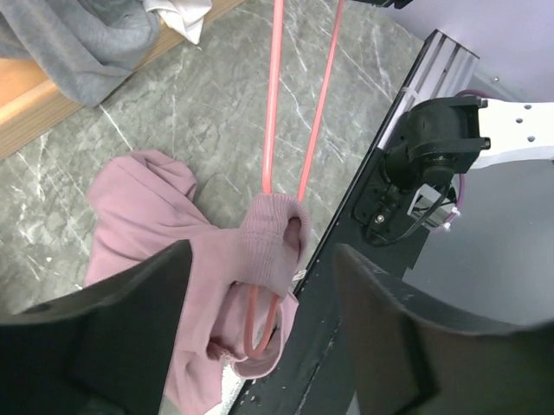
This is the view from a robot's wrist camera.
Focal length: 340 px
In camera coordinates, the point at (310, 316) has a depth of 16.3 inches.
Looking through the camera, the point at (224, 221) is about 16.5 inches away.
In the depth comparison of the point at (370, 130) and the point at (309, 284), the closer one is the point at (309, 284).
